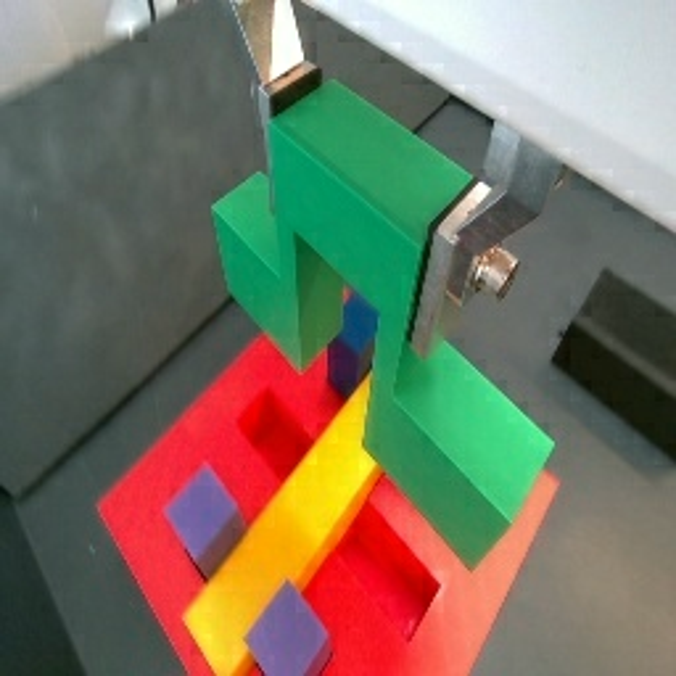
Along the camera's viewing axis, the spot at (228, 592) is 23.3 cm out.
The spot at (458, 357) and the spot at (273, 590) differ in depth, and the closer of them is the spot at (458, 357).
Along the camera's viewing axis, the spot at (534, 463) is 15.3 cm out.
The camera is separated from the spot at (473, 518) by 15.8 cm.
